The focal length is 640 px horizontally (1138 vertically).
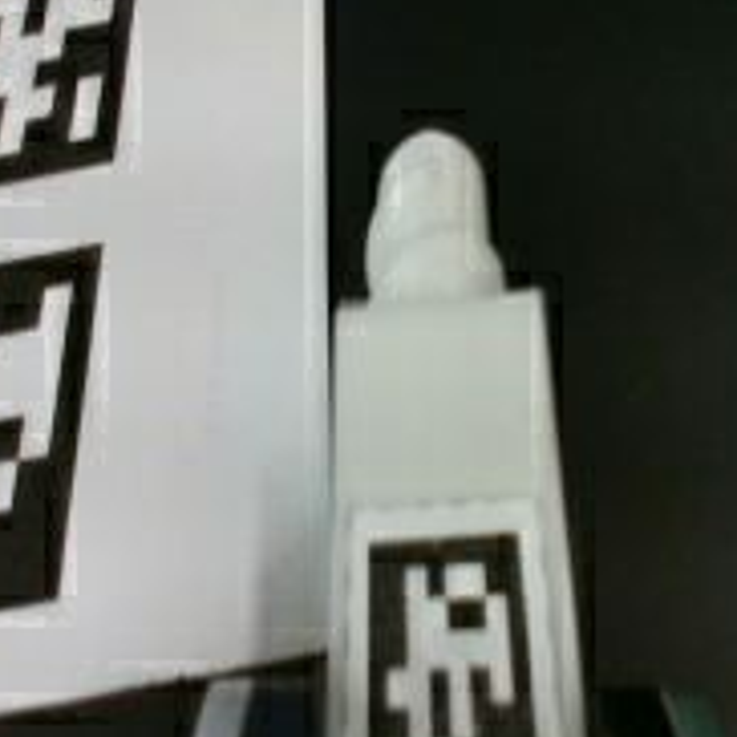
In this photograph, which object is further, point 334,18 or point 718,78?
point 334,18

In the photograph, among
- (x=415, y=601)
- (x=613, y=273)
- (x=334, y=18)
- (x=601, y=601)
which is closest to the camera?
(x=415, y=601)

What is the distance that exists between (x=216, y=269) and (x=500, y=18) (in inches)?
3.04

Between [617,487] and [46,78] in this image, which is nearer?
[617,487]

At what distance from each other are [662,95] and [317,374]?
0.284 ft

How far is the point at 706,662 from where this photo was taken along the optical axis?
0.10 m

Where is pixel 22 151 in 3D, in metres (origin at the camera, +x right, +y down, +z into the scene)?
(-0.084, -0.029, 0.162)

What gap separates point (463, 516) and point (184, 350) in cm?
8.0

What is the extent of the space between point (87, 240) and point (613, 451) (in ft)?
0.38

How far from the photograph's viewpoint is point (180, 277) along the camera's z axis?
0.469 feet

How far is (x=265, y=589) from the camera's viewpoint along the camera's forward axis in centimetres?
11.7

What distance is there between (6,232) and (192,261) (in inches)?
1.79

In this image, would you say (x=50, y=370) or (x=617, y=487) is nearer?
(x=617, y=487)

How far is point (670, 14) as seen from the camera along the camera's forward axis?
0.500 ft

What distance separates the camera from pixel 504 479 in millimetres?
76

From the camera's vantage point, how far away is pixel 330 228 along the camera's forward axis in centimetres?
14.3

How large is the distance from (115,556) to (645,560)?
9.7 centimetres

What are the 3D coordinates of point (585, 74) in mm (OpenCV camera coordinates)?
(51, -39, 149)

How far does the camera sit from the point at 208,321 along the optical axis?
0.453 feet

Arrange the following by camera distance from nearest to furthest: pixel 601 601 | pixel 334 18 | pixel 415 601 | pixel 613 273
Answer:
pixel 415 601
pixel 601 601
pixel 613 273
pixel 334 18

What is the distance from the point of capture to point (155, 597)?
119mm

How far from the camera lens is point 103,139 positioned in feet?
0.53

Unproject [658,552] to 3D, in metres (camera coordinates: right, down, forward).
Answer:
(0.051, 0.018, 0.110)
